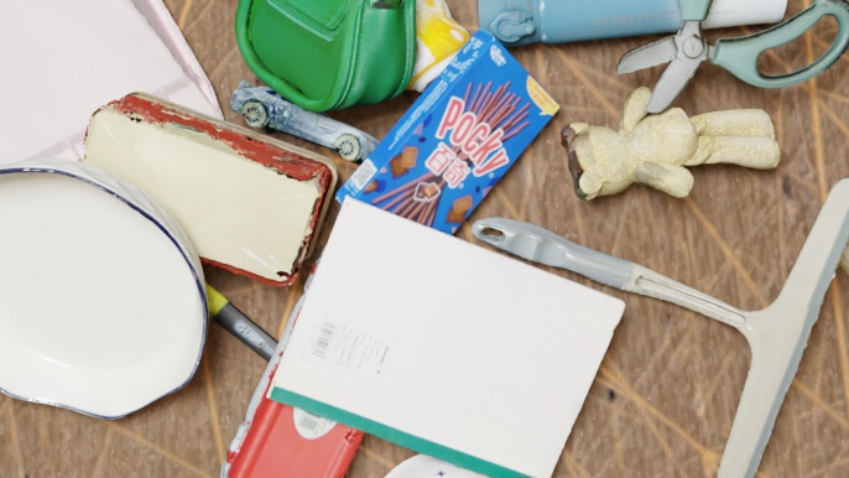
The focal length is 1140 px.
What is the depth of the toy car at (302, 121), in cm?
82.3
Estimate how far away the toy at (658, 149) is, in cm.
81.7
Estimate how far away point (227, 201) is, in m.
0.753
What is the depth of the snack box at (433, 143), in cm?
80.8
